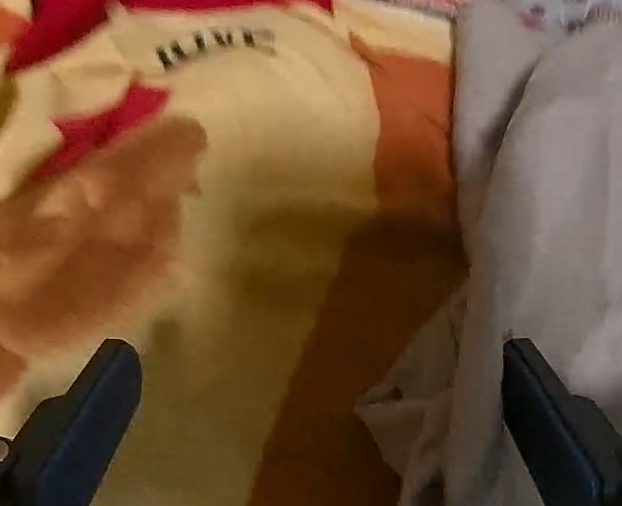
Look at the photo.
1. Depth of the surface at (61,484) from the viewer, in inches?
2.8 in
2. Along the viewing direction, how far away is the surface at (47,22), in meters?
0.198 m
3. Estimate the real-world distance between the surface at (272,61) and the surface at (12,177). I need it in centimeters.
11.2 cm
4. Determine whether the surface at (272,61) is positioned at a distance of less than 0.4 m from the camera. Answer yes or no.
yes
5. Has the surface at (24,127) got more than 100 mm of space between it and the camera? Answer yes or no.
yes
